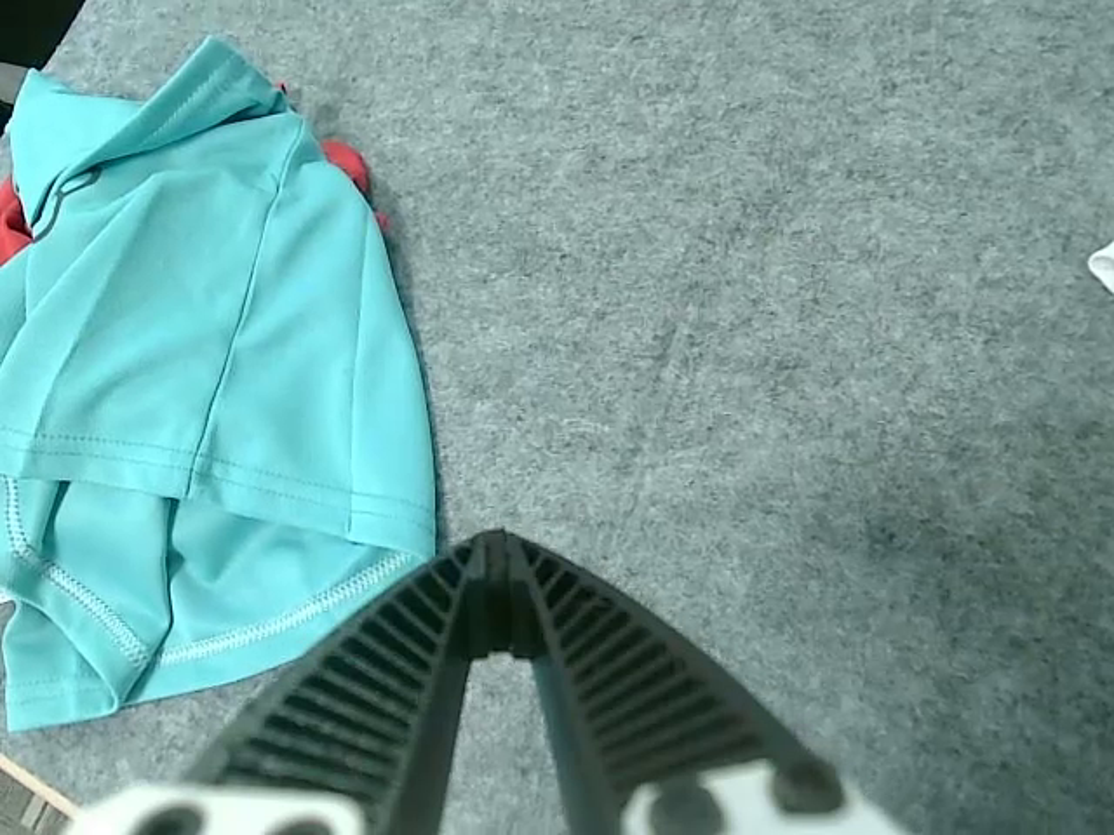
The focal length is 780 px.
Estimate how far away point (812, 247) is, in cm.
28.4
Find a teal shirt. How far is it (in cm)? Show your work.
Pixel: (194, 385)
Endpoints: (195, 51), (225, 682)
Span in pixels = √((225 − 195)² + (682 − 51)²) = 632 px
Actual span ≈ 23.6 cm
Depth = focal length × actual span ÷ span in pixels = 780 × 23.6 ÷ 632 = 29.1 cm
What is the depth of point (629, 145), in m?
0.315
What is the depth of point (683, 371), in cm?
28.2
